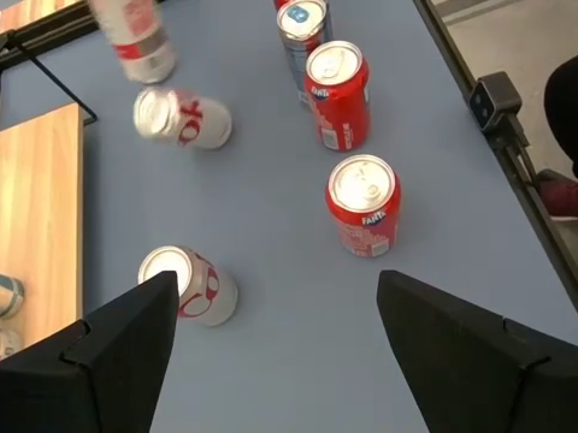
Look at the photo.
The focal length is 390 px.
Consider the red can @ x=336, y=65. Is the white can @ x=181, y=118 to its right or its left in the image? left
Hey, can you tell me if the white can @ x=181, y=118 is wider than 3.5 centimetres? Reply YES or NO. YES
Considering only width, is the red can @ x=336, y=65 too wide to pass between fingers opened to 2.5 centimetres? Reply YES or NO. YES
